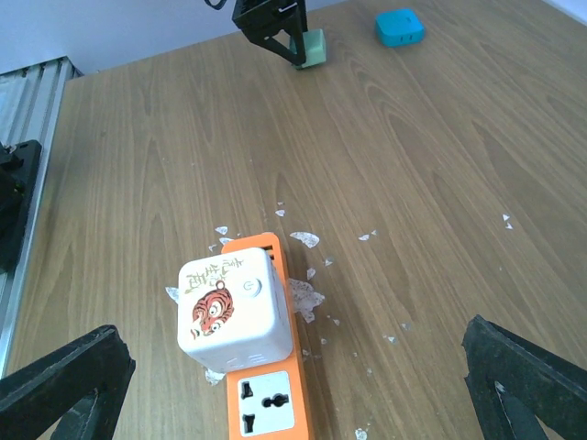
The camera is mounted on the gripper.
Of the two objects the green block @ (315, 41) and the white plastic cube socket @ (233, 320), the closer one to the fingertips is the white plastic cube socket.
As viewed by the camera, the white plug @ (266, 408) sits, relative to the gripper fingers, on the left.
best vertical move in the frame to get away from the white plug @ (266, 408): up
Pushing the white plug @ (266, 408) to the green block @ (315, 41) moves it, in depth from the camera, farther
